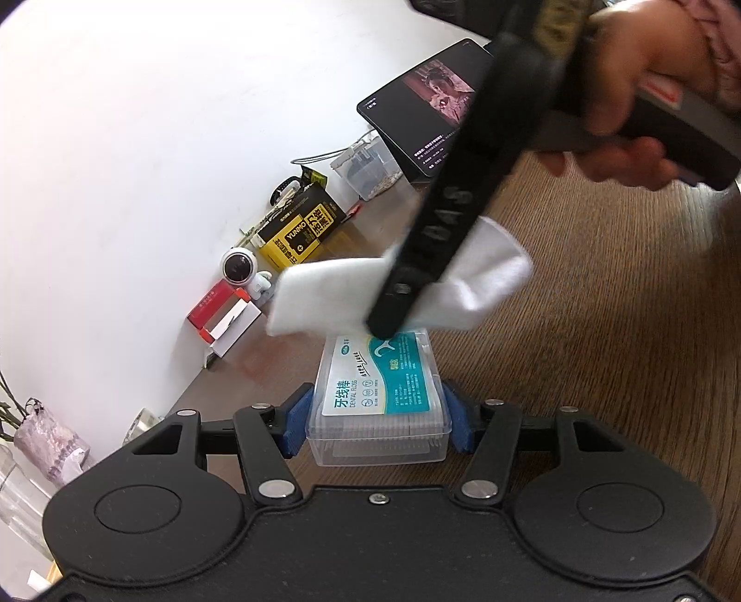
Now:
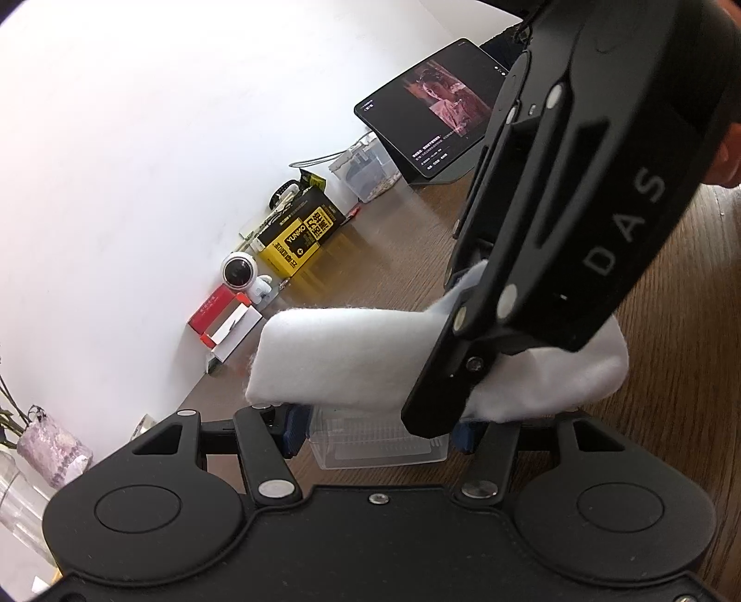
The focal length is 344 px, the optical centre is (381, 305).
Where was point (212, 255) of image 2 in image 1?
[213, 251]
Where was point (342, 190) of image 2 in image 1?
[342, 187]
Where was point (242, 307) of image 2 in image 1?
[241, 302]
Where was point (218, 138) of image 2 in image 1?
[220, 133]
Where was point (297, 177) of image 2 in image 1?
[298, 174]
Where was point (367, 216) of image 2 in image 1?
[368, 214]
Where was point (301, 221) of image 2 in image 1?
[302, 218]
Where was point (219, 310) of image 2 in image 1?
[218, 305]
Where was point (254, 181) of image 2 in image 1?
[255, 177]
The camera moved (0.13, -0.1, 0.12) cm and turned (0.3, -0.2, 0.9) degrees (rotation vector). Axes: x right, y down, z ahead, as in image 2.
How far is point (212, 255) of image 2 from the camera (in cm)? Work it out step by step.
Match in image 1: (213, 251)
Lens distortion: too large to triangulate
Estimated depth ≈ 68.4 cm
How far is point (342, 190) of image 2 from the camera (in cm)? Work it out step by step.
Match in image 1: (342, 187)
Lens distortion: small
Corrected for the turn = (342, 187) rotated by (-0.3, 0.2, -0.9) degrees = (341, 190)
Disparity in x = 341 − 342 = -1 px, too small to triangulate
Estimated depth ≈ 83.4 cm
